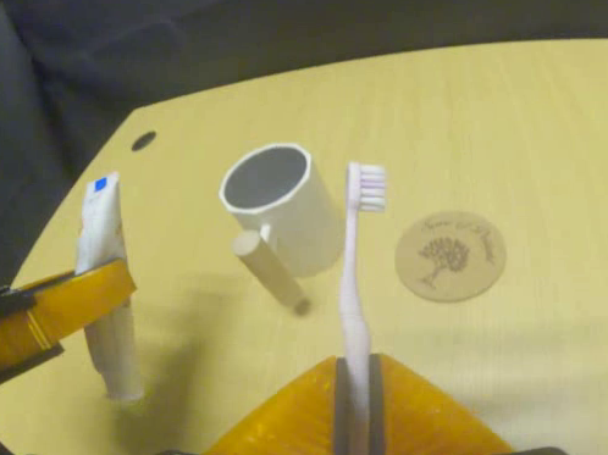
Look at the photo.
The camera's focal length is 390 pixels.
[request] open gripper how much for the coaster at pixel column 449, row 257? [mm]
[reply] 88
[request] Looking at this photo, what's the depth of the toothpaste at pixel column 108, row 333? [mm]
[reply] 195
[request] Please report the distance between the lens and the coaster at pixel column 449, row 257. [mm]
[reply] 301
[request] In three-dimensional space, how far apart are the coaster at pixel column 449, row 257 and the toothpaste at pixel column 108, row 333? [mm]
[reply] 256
